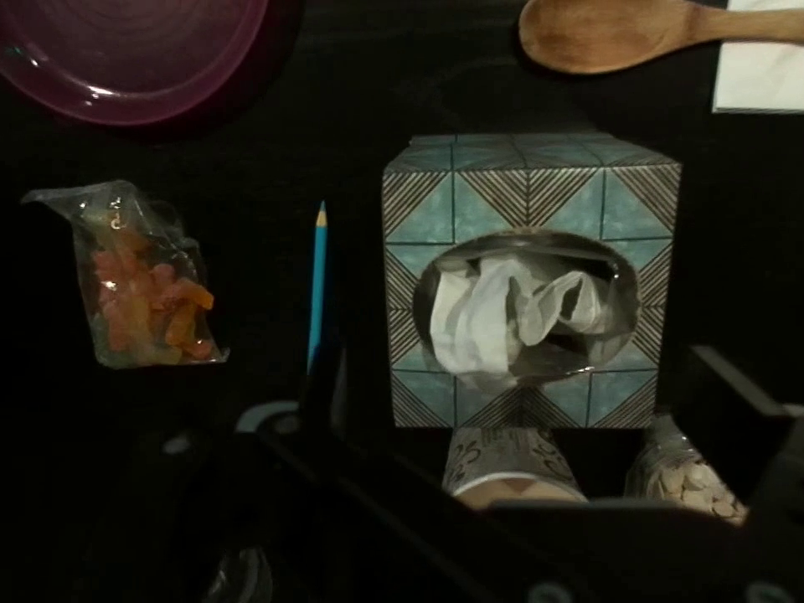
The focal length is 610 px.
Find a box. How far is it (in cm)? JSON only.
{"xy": [477, 185], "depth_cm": 23.0}
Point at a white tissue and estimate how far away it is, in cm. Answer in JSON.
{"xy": [497, 308], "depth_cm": 21.6}
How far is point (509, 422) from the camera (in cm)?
26.6
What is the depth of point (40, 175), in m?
0.381
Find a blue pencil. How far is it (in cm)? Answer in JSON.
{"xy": [322, 216], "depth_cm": 37.2}
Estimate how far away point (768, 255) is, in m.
0.357
